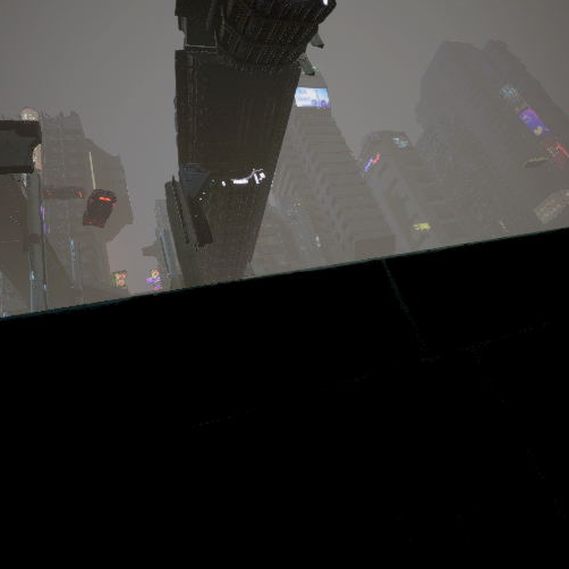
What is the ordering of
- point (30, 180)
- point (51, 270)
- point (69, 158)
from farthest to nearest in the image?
point (69, 158) → point (51, 270) → point (30, 180)

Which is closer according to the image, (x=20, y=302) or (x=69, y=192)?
(x=69, y=192)

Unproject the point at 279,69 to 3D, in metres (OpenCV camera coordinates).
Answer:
(-0.15, -8.79, 15.14)

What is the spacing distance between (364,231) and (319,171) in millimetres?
17599

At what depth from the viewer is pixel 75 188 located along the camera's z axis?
142 ft

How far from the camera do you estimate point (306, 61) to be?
17.2 meters

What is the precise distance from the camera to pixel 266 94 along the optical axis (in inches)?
700

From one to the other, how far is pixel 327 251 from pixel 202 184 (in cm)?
5535

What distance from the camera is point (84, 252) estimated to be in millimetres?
60114

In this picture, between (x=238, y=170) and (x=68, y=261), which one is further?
(x=68, y=261)

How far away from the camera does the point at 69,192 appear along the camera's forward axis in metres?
43.2

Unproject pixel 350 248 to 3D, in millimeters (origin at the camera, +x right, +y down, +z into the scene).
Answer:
(12982, -6898, 69559)

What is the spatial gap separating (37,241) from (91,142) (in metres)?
53.4

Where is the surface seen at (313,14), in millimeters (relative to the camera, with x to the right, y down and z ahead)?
(975, -8680, 11920)

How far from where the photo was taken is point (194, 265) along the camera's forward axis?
634 inches

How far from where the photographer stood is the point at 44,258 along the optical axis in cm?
3213

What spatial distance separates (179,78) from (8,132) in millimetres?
9783

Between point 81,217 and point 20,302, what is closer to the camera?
point 20,302

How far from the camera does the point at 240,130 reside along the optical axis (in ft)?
62.9

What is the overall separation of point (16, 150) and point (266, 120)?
1262cm

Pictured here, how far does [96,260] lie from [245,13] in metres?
55.6

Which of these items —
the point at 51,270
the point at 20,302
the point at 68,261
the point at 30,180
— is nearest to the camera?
the point at 30,180

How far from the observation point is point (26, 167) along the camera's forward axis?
724 inches
